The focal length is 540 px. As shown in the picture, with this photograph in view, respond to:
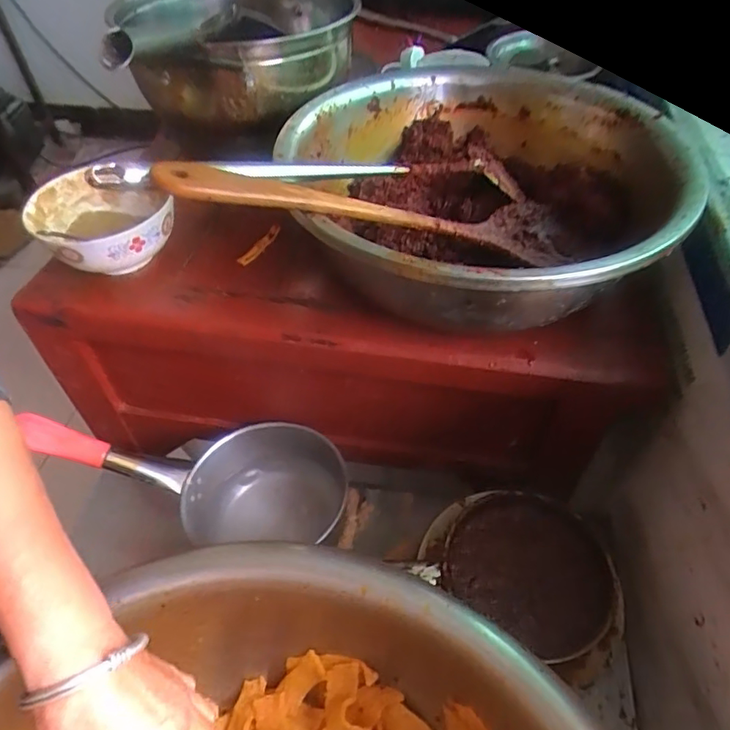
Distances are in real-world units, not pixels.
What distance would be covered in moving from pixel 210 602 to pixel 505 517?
288 mm

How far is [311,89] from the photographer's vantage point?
54.2cm

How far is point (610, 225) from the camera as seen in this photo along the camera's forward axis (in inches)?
19.73

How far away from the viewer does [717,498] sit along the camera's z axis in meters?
0.391

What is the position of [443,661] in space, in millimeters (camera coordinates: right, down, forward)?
(60, 226, 409)

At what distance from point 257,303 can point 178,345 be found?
0.088m

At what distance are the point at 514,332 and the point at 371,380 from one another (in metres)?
0.139

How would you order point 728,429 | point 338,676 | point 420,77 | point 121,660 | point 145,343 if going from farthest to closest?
point 420,77, point 145,343, point 338,676, point 728,429, point 121,660

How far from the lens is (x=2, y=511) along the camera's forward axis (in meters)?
0.317

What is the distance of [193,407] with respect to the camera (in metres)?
0.609

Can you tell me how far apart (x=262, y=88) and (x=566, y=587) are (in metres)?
0.560

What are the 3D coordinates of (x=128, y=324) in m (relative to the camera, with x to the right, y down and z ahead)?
(-0.224, -0.039, 0.509)

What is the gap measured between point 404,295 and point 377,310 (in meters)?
0.072

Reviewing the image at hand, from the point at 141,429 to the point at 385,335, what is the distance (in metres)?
0.350

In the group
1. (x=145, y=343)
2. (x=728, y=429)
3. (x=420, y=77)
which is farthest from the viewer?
(x=420, y=77)

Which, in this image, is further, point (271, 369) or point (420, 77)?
point (420, 77)

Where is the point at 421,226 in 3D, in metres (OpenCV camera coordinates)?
(0.047, -0.115, 0.448)

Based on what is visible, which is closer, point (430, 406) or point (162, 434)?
point (430, 406)

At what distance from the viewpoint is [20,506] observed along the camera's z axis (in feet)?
1.055

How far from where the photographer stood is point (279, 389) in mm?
557

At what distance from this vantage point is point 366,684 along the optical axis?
0.461 meters

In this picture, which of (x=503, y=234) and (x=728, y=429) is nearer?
(x=728, y=429)

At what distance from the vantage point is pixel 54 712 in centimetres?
29.5
